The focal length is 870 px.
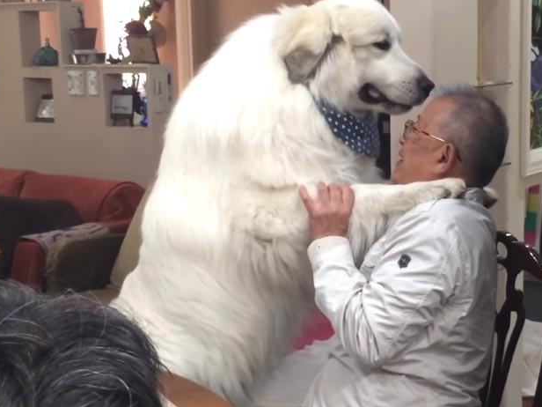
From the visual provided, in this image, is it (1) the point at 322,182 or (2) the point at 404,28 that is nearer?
(1) the point at 322,182

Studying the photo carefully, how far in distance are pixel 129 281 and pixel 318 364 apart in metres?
0.64

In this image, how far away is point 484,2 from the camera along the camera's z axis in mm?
2649

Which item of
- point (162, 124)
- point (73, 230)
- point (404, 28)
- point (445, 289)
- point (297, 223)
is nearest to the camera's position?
point (445, 289)

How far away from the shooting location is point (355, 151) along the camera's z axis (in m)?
1.81

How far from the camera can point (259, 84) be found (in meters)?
1.75

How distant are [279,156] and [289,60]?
0.20 m

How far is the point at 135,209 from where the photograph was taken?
13.5 ft

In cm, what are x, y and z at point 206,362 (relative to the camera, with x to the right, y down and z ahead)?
(-13, 33, 183)

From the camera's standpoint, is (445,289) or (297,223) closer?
(445,289)

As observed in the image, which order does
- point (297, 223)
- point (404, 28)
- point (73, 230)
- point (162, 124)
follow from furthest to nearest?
point (162, 124), point (73, 230), point (404, 28), point (297, 223)

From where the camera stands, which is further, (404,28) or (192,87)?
(404,28)

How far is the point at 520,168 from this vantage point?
2823 mm

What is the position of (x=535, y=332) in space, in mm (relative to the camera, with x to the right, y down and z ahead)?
(1262, 617, 4085)

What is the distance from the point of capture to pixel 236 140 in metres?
1.74

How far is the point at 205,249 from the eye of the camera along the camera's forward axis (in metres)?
1.82

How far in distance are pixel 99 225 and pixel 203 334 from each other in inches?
83.0

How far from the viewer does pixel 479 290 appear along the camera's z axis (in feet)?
4.76

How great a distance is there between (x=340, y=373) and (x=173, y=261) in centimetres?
50

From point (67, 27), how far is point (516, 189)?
3008mm

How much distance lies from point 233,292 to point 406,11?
0.97 metres

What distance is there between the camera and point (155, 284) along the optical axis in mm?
1904

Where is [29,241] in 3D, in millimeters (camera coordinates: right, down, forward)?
(-982, 157, 3675)
